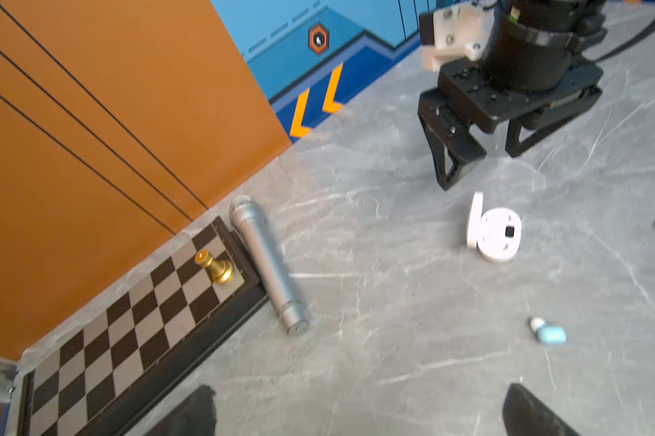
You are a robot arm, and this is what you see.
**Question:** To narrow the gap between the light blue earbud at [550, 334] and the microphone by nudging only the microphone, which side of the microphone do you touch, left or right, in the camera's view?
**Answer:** left

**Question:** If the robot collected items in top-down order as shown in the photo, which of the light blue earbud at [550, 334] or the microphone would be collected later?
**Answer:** the light blue earbud

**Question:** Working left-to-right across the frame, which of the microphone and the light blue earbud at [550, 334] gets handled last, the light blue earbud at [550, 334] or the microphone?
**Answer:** the light blue earbud

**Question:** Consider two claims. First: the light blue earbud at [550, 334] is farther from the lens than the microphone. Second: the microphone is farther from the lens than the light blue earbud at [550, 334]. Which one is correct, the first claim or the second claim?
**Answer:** the second claim

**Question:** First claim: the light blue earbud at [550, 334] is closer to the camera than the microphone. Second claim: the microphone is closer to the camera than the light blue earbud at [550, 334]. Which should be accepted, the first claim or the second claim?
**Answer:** the first claim

